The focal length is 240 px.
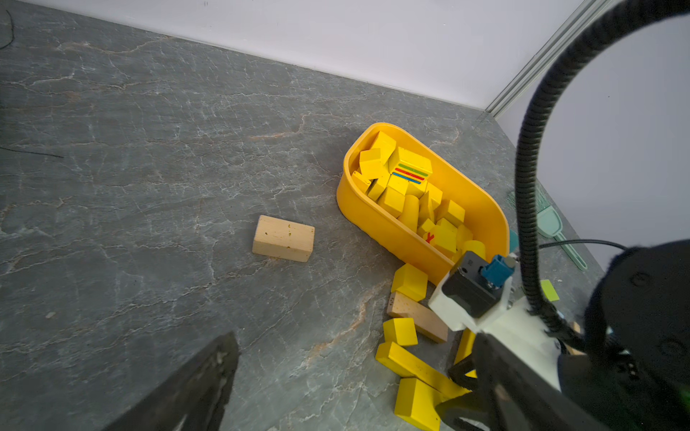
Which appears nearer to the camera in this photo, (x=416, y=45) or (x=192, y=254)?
(x=192, y=254)

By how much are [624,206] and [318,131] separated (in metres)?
0.657

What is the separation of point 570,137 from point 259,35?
736mm

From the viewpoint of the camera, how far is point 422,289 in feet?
0.937

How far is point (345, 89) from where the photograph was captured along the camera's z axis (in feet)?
1.626

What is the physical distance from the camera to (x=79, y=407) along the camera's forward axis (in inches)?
6.56

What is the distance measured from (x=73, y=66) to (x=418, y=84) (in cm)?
62.2

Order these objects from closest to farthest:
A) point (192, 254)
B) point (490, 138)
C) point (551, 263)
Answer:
point (192, 254) → point (551, 263) → point (490, 138)

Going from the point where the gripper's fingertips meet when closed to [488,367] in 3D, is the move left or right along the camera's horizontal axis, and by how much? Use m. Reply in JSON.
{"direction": "right", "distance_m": 0.049}

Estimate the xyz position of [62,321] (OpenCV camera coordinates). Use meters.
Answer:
(-0.217, 0.078, 0.183)

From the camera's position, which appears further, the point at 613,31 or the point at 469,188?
the point at 469,188

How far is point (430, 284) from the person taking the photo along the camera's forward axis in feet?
1.080

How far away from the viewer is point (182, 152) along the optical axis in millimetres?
289

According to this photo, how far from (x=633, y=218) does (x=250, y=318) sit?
74.2cm

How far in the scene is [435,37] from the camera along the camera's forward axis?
1.759 feet

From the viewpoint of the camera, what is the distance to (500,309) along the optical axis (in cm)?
17.1

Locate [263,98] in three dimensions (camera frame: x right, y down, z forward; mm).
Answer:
(-135, -171, 388)

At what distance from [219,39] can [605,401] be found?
0.589m

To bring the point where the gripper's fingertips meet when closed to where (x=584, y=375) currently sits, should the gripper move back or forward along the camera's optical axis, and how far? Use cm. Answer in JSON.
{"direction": "forward", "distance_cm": 3.7}

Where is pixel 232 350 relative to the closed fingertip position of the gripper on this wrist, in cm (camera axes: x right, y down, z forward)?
(-4.6, 0.1, 0.1)

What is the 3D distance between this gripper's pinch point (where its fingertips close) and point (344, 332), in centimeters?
17.5

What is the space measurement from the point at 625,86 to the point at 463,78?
32.9 cm

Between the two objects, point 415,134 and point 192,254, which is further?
point 415,134

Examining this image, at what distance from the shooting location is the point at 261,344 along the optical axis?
224 mm

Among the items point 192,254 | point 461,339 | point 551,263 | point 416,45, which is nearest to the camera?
point 192,254

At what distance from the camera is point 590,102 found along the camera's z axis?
0.571 meters

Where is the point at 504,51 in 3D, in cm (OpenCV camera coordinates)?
(40.0, -38.7, 62.0)
